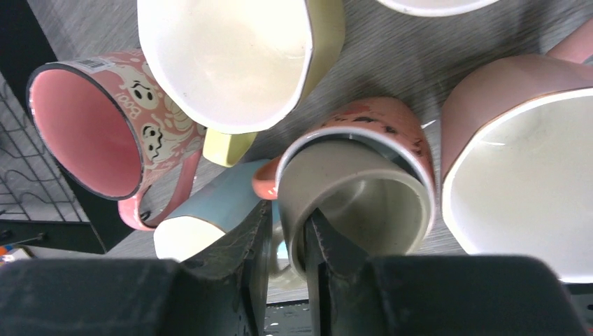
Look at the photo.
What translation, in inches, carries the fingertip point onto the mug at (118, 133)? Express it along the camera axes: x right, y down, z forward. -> [-4.9, -1.8, 2.8]
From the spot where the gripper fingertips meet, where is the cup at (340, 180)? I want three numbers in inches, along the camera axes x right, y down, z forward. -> [0.8, -0.6, -1.3]
